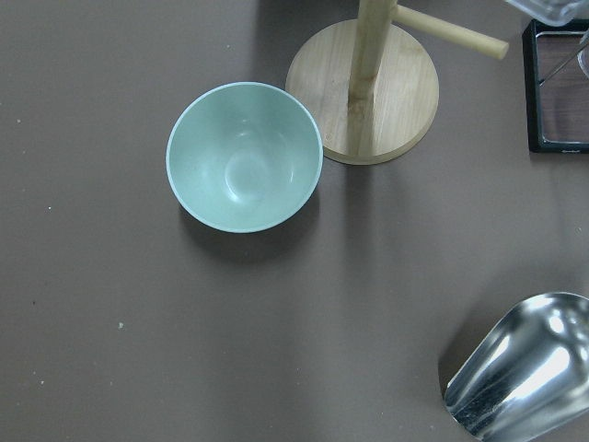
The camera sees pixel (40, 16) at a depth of 46.1 cm.
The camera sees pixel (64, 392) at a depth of 39.0 cm.
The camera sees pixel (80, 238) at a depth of 41.5 cm.
